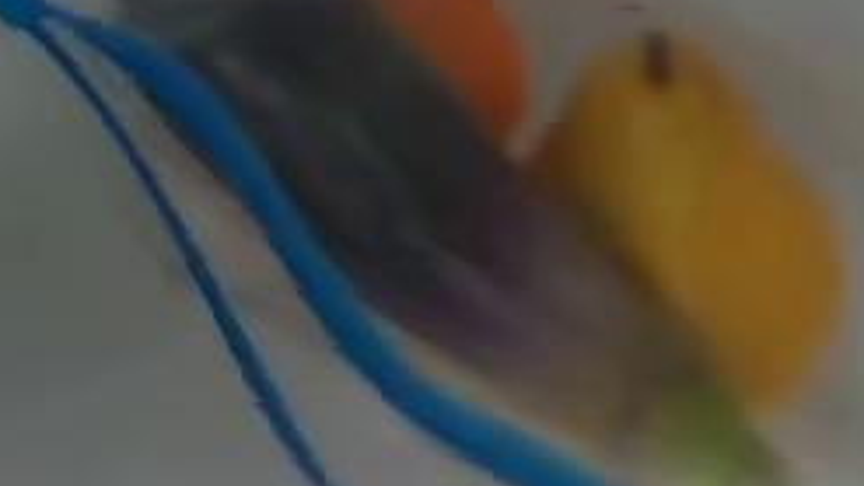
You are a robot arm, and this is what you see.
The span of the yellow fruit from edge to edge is forty-two millimetres.
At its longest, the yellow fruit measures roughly eighty-four millimetres.
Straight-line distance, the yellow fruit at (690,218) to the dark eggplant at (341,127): seventy-five millimetres.
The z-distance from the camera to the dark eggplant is four hundred forty-nine millimetres.
